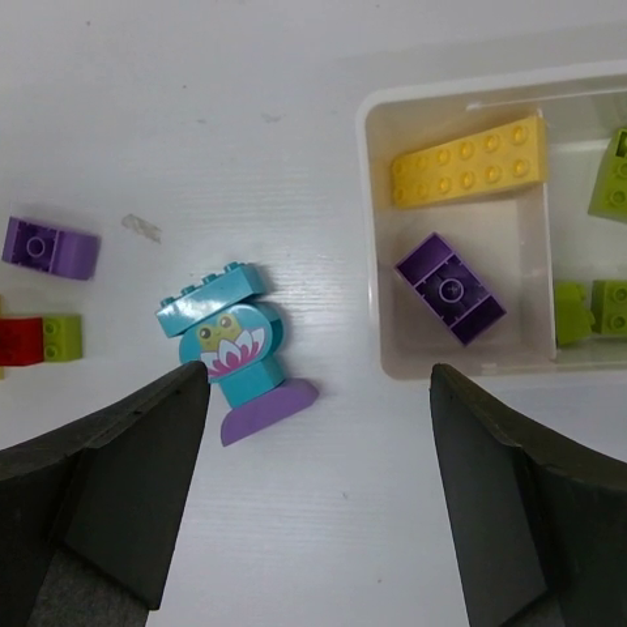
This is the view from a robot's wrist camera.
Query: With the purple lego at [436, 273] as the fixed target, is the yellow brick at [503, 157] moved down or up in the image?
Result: down
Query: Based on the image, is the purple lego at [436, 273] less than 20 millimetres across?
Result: Nope.
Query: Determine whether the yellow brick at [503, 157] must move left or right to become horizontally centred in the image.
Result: left
